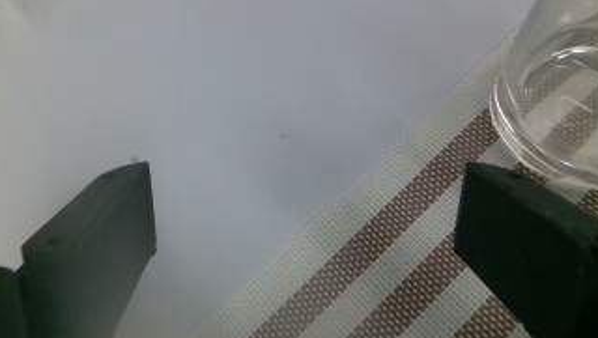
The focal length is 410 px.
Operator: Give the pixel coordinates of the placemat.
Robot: [395, 290]
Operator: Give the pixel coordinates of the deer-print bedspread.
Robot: Not in frame
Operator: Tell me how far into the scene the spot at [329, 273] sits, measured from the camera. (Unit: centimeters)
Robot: Roughly 15.1cm
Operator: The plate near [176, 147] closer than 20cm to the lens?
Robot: Not in the image
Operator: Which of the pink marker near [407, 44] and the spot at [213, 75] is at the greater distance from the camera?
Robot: Pink marker not found
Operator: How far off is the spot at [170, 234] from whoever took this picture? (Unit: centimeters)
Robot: Roughly 16.1cm
